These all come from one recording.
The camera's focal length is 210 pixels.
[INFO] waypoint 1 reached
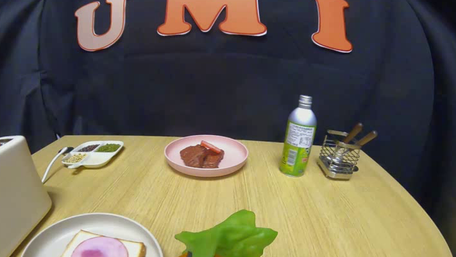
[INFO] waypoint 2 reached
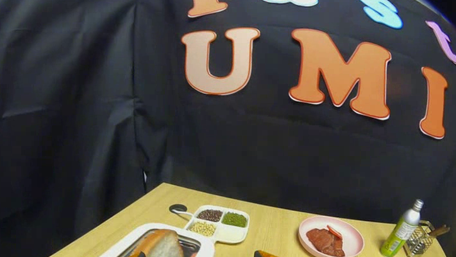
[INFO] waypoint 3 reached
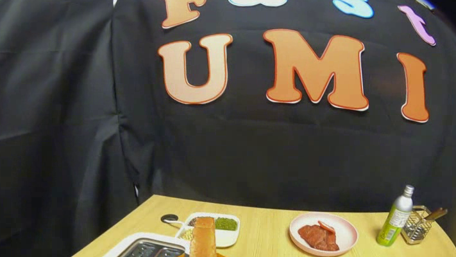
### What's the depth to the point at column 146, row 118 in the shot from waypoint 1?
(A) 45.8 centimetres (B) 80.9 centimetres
(B) 80.9 centimetres

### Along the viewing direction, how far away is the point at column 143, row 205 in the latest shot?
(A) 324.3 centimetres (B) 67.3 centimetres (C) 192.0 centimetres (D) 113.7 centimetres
(B) 67.3 centimetres

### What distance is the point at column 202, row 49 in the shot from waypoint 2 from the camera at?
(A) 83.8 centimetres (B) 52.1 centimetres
(A) 83.8 centimetres

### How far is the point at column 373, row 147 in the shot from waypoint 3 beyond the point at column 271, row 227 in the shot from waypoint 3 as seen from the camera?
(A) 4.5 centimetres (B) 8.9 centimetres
(B) 8.9 centimetres

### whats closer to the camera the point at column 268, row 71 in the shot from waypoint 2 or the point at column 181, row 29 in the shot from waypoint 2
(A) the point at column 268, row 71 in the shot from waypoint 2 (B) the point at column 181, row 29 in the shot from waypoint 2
(A) the point at column 268, row 71 in the shot from waypoint 2

